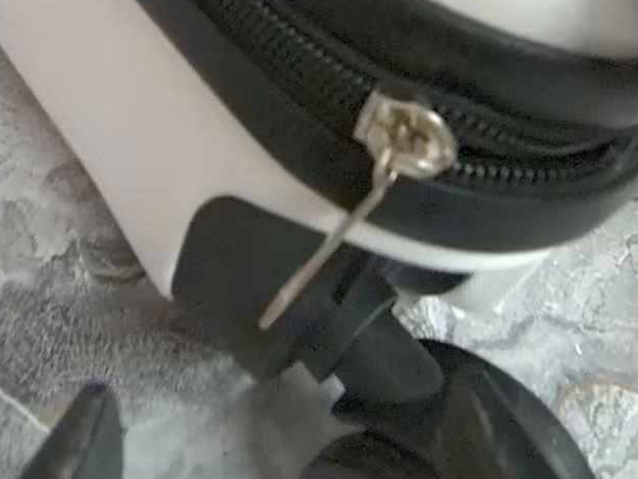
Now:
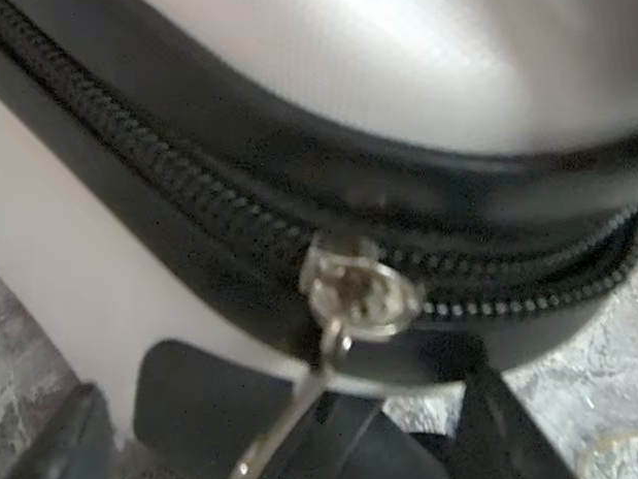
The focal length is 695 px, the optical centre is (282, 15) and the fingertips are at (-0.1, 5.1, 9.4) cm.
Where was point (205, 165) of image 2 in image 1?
[290, 20]
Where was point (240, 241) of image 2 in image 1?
[309, 88]
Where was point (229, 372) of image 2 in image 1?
[273, 223]
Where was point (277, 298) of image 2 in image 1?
[331, 147]
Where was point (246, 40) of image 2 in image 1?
out of view
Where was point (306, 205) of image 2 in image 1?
[371, 63]
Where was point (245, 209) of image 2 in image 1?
[319, 59]
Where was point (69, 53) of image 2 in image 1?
out of view
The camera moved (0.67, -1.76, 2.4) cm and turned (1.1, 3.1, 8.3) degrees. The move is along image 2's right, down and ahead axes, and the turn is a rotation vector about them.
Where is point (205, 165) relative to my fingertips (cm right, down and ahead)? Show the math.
In image 1: (290, 20)
Lens distortion: small
Without the rotation = (290, 20) rotated by (-1.1, -3.1, -8.3) degrees = (254, 35)
Disparity in y = 35 − 165 = -130 px
Pixels from centre = 35 − 15 = 20 px
Depth = (focal length × move down − pixels from centre × move ahead) / disparity = (695 × (-1.76) − 20 × 2.4) / (-130) = (-1223.2 − 48) / (-130) = -1271.2 / (-130) = 9.8 cm
Right of the camera = (x − centre x) × depth / focal length = (205 − 282) × 9.8 / 695 = -1.1 cm
Down from the camera = (y − centre y) × depth / focal length = (165 − 15) × 9.8 / 695 = 2.1 cm
From the fingertips = (right, down, depth) − fingertips = (-1.1, 2.1, 9.8) − (-0.1, 5.1, 9.4) = (-1.0, -3.0, 0.4) cm
Would closing now pinch that exact spot? no
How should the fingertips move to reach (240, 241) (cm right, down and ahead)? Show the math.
In image 1: (309, 88)
Lens distortion: small
Without the rotation = (309, 88) rotated by (-1.1, -3.1, -8.3) degrees = (283, 99)
Disparity in y = 99 − 241 = -142 px
Pixels from centre = 99 − 15 = 84 px
Depth = (focal length × move down − pixels from centre × move ahead) / disparity = (695 × (-1.76) − 84 × 2.4) / (-142) = (-1223.2 − 201.6) / (-142) = -1424.8 / (-142) = 10.0 cm
Right of the camera ≈ -0.6 cm
Down from the camera ≈ 3.0 cm
From the fingertips = (right, down, depth) − fingertips = (-0.6, 3.0, 10.0) − (-0.1, 5.1, 9.4) = (-0.5, -2.1, 0.6) cm
Would closing now pinch that exact spot? maybe
